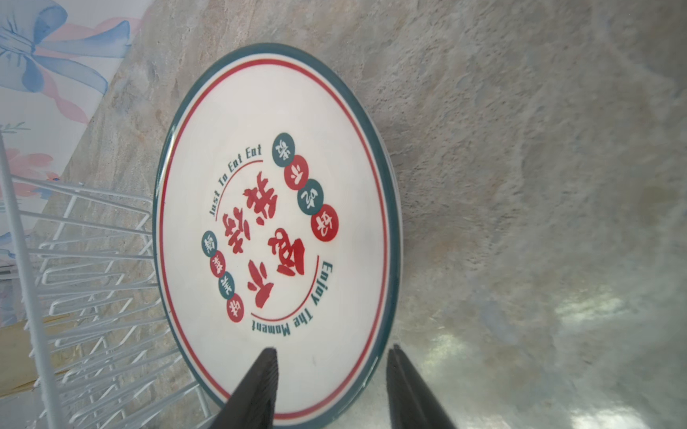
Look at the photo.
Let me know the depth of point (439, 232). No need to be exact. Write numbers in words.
Six inches

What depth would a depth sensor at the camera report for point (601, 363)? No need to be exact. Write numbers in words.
Four inches

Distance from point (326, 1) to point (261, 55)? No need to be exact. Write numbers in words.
Three inches

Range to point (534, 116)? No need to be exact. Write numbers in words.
Five inches

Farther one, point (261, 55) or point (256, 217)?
Point (256, 217)

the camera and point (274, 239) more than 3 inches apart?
Yes

